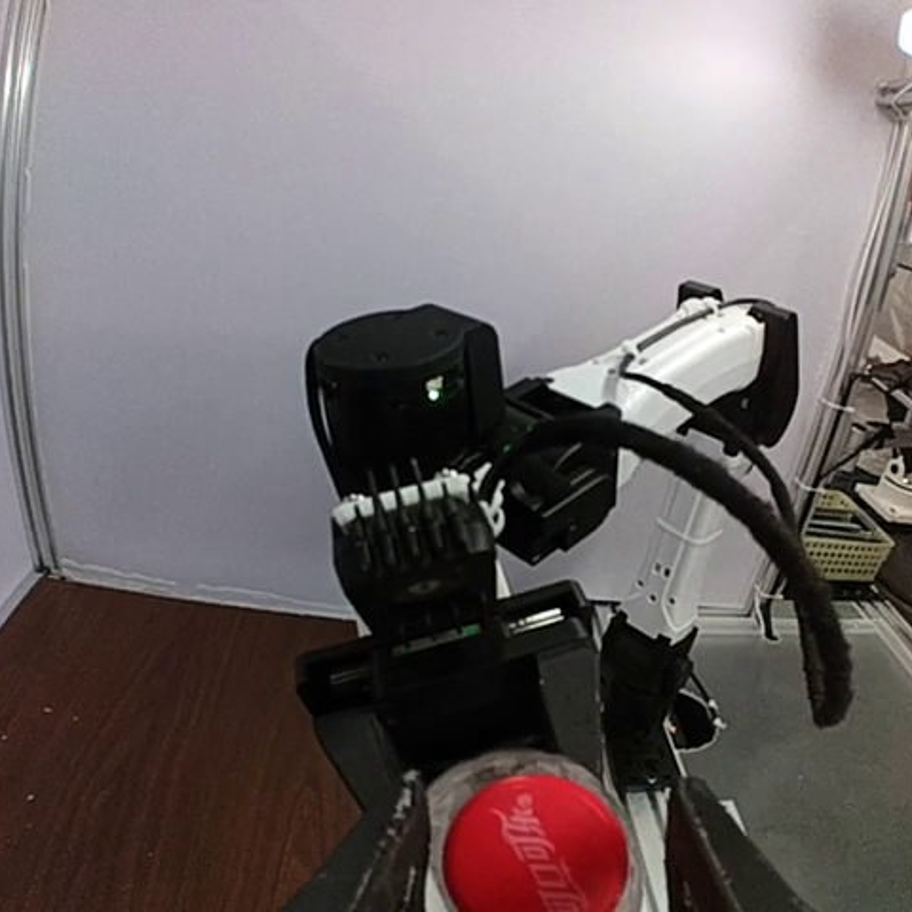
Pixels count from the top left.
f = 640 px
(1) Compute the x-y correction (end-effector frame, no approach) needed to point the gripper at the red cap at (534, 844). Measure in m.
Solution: Slide 0.002 metres to the left and 0.001 metres down.
